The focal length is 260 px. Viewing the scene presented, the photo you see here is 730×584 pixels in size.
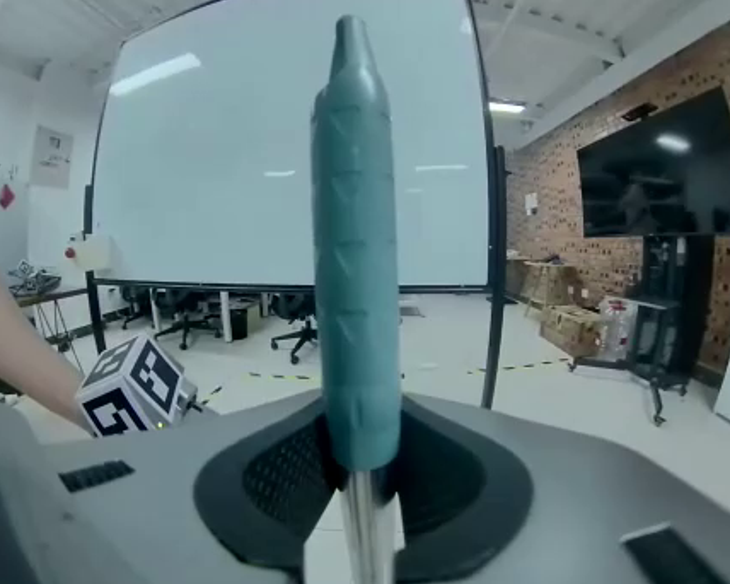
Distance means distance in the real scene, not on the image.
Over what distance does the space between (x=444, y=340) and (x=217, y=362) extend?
1.963 meters

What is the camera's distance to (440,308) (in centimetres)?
349.5

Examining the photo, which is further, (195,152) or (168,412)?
(195,152)

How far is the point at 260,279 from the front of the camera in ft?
1.855

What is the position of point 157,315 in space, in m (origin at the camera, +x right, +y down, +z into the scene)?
(-2.157, 0.290, 2.296)

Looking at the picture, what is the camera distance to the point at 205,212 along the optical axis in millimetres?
544

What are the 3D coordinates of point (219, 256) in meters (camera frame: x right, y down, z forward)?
(-0.346, -0.077, 0.562)

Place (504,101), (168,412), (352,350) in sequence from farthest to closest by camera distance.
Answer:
(504,101) > (168,412) > (352,350)

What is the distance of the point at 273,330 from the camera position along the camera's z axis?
8.709ft

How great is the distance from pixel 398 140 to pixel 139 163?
0.712 metres

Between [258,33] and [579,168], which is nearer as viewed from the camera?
[258,33]

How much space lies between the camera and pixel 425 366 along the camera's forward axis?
1887 mm

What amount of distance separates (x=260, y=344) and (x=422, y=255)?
2139mm

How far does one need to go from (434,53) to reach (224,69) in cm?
52.9

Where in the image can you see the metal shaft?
(369, 566)

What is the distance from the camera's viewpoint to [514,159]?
137.61 inches

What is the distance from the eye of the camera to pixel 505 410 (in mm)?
1283

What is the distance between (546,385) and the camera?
1456 mm
